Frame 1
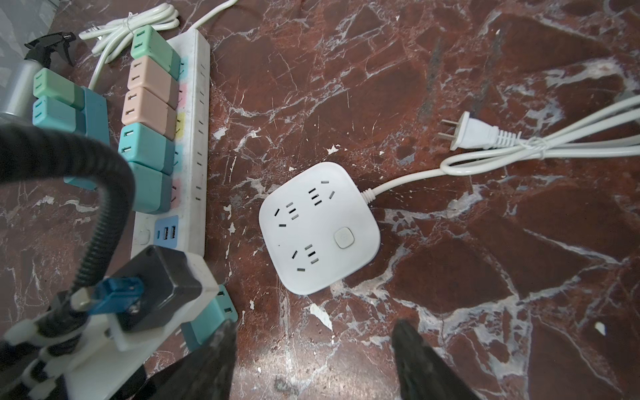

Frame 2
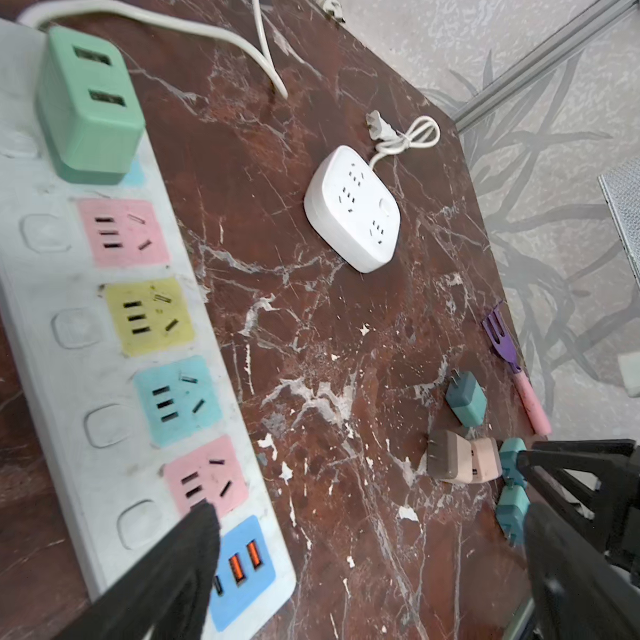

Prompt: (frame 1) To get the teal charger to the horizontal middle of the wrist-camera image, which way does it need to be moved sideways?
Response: Right.

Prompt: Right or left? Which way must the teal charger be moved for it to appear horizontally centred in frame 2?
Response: Left.

